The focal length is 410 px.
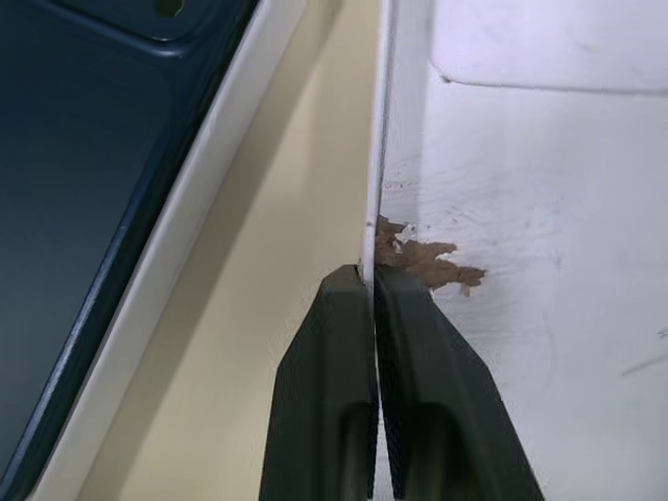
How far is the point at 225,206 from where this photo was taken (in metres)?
0.135

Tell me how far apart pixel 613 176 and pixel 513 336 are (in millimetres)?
57

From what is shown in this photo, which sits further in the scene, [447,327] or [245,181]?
[245,181]

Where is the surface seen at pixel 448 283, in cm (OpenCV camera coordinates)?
(3.3, 0.9, 11.4)

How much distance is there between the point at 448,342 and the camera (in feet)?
0.223

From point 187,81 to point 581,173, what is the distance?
11.3cm

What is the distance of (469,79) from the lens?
0.117 m

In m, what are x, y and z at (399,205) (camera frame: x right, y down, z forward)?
(0.019, -0.012, 0.111)

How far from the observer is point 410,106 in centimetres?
11.4

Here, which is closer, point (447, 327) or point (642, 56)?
point (447, 327)

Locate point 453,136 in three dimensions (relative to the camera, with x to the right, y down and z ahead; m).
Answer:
(0.035, -0.032, 0.116)

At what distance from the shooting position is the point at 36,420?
0.097 metres

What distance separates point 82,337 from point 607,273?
146 mm

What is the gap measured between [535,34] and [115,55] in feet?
0.385

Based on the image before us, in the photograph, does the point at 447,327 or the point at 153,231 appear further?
the point at 153,231

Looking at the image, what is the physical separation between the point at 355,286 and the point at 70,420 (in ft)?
0.264

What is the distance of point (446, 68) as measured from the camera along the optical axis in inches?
4.59

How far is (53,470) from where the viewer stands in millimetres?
104

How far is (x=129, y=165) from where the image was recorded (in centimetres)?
10.0

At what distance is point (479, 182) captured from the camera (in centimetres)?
11.8

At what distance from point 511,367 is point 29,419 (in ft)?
0.414
